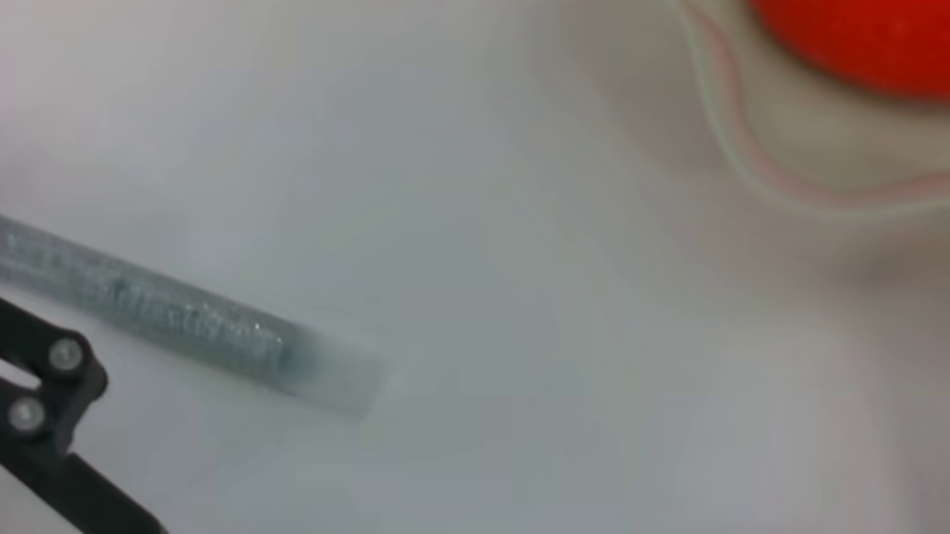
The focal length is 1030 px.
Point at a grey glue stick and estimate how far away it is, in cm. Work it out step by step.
Pixel: (140, 301)
Endpoints: (107, 322), (130, 263)
Span in pixels = √((130 - 107)² + (322 - 263)²) = 63 px
Real span ≈ 1.5 cm
Depth = focal length × real span / span in pixels = 1030 × 1.5 / 63 = 24.5 cm
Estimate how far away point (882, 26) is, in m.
0.225
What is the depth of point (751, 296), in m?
0.240
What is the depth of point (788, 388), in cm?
23.2
